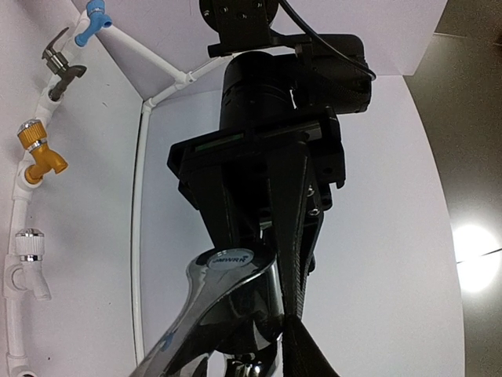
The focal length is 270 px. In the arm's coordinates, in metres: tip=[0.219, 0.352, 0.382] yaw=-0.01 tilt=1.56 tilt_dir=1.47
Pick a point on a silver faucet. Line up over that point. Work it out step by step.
Silver faucet: pixel (230, 316)
Going straight down, the gripper lands: left of the image
Gap right in the image ≈ -0.026 m (measured in the arm's xy plane; from this camera angle, the point appears right of the landing spot)
Gap up in the image ≈ -0.012 m
Image right, in the arm's axes = (cos(yaw), sin(yaw)) = (cos(-0.01), sin(-0.01)) = (1.000, -0.010)
Image up, in the arm's axes = (-sin(yaw), cos(yaw)) = (0.010, 1.000)
Move = gap right × image right + gap up × image up = -0.026 × (1.000, -0.010) + (-0.012) × (0.010, 1.000) = (-0.026, -0.012) m
Target = tip + move = (0.219, 0.352) + (-0.026, -0.012) = (0.193, 0.340) m
Length of the move = √((-0.026)² + (-0.012)²) = 0.029 m
Already lined up (within 0.02 m)? 0.029 ≥ 0.02, so no
